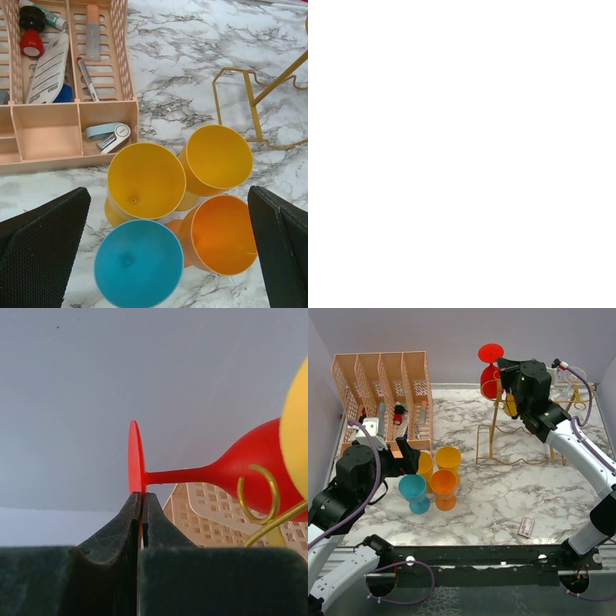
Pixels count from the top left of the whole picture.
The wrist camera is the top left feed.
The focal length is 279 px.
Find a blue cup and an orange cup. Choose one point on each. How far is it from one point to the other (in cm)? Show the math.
Blue cup: at (138, 263), depth ≈ 35.0 cm
Orange cup: at (221, 234), depth ≈ 36.3 cm
Gap in the image plane ≈ 11.2 cm
Depth gap = 36.3 - 35.0 = 1.3 cm
Distance = √(gap in the image plane² + depth gap²) = √(11.2² + 1.3²) = 11.3 cm
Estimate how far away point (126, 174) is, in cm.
34.2
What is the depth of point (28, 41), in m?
0.447
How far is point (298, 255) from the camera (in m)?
0.089
